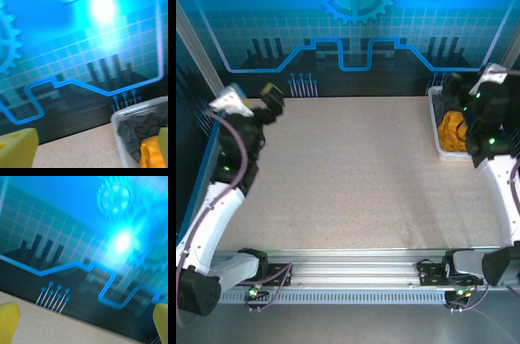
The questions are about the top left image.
Q1. If the gripper moves 50 centimeters in the direction it points, is it still short of the dark grey t-shirt at x=149, y=126, or not? (Y/N)
A1. N.

Q2. if the hand moves 8 centimeters straight ahead, does it still fall short of the orange-yellow t-shirt at x=148, y=153
(Y/N)
A2. Y.

Q3. how far sideways is the dark grey t-shirt at x=149, y=126 from the tool tip
Tell me briefly.
A3. 17.2 centimeters right, roughly.

Q4. The orange-yellow t-shirt at x=148, y=153 sits on which side of the fingers, left or right? Answer in a sentence.
A4. I'd say right.

